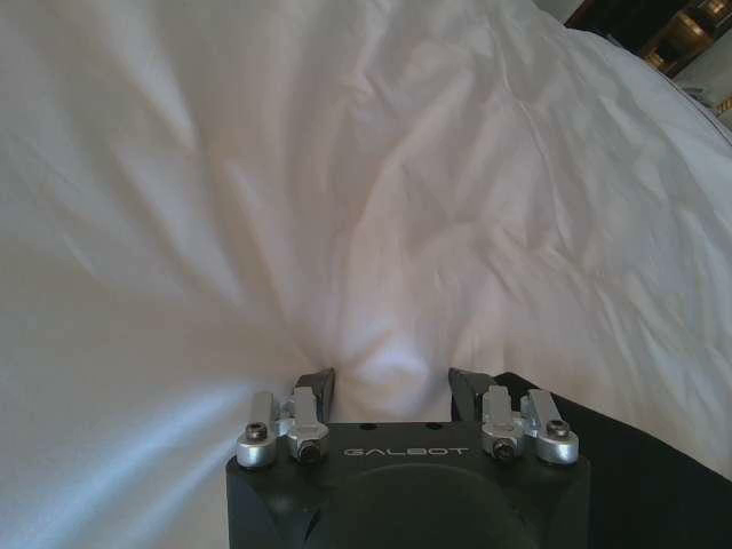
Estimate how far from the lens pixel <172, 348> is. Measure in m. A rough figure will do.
0.15 m.
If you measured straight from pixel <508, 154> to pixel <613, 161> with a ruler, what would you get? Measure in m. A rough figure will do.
0.31 m.
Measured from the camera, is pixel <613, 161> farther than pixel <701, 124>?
Nope.
